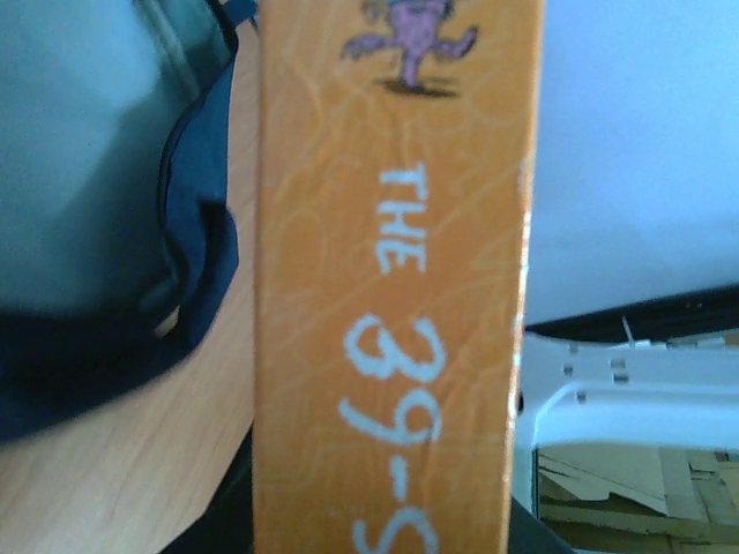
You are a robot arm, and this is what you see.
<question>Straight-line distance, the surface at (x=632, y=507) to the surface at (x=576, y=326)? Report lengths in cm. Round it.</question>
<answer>251</answer>
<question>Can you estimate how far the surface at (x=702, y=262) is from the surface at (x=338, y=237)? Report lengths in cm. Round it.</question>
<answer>67</answer>
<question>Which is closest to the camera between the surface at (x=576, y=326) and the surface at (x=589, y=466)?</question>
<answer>surface at (x=576, y=326)</answer>
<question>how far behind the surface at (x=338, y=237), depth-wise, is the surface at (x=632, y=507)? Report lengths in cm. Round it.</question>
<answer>245</answer>
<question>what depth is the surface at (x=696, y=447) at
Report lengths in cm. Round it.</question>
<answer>26</answer>
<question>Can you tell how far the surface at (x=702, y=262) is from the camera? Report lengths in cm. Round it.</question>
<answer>56</answer>
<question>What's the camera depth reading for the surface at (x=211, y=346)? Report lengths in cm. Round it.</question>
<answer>29</answer>
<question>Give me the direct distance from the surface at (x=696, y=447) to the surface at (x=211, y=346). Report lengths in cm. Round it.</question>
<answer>30</answer>
